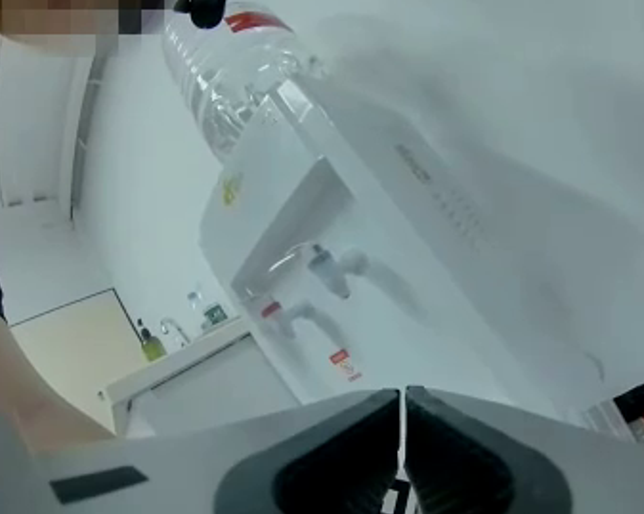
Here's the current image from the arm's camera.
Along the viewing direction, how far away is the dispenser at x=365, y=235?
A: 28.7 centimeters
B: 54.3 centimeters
A
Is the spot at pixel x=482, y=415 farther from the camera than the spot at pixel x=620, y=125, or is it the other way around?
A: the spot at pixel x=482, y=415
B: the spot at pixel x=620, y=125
B
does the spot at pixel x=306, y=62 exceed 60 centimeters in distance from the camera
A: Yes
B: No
B
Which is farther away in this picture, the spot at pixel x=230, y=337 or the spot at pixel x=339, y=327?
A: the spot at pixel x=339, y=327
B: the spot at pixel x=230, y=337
B
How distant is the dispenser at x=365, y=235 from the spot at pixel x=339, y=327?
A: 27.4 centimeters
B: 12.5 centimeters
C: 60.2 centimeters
B
